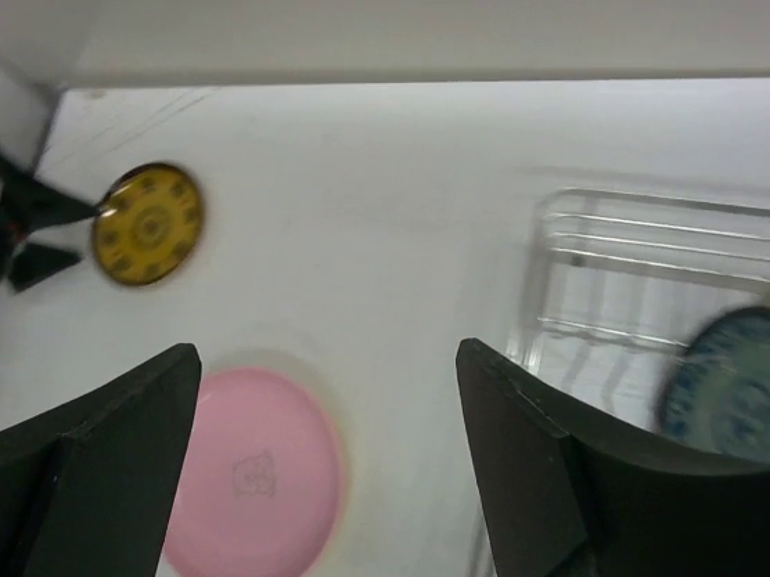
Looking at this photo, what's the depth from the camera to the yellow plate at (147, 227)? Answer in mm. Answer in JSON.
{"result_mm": 628}
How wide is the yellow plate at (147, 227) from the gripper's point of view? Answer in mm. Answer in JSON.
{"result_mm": 145}
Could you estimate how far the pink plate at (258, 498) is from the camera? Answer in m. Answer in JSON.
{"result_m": 0.491}
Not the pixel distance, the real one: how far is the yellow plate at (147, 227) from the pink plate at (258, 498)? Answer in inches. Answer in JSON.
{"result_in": 12.9}
